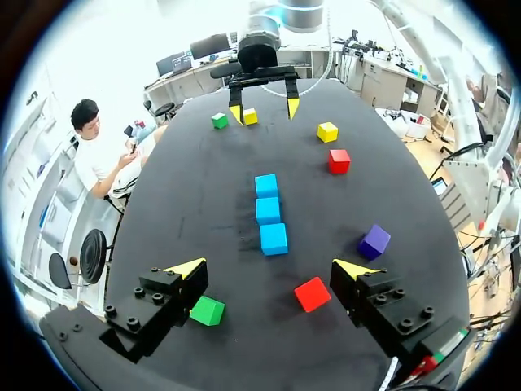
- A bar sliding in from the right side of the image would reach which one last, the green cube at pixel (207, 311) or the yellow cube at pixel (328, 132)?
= the green cube
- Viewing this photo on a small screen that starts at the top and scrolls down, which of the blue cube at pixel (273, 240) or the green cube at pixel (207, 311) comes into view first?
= the blue cube
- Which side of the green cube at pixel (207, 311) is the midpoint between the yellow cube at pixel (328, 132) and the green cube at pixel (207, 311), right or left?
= right
